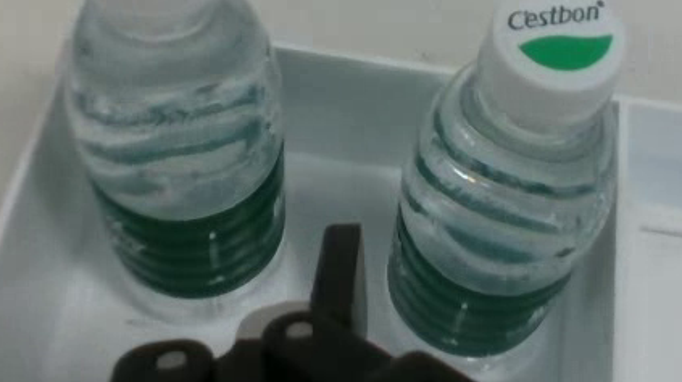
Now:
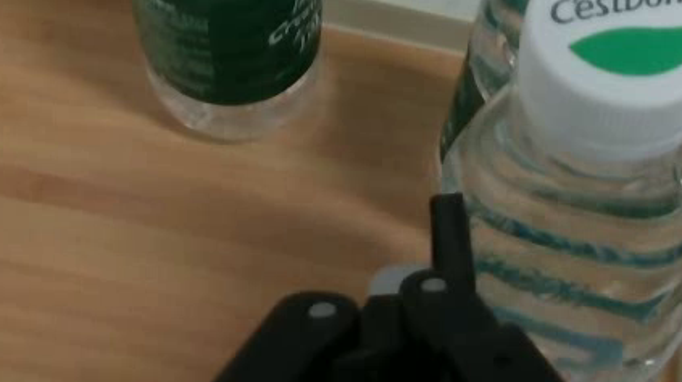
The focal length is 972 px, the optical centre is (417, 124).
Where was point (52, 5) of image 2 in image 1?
out of view
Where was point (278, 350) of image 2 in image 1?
on the gripper
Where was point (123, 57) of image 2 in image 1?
out of view
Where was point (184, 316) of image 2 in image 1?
out of view
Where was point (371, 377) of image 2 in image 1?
moved
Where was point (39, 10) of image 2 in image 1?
out of view
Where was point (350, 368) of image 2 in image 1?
moved
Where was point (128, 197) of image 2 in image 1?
out of view
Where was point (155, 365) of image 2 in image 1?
out of view
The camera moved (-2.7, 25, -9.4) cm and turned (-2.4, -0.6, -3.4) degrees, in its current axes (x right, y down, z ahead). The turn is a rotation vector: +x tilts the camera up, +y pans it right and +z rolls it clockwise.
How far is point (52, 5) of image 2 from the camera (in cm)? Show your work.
In image 1: out of view, so can't triangulate
Estimated depth ~ 35.7 cm
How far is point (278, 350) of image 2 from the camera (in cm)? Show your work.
In image 1: it moves with the camera, so can't triangulate
Estimated depth ~ 12.9 cm
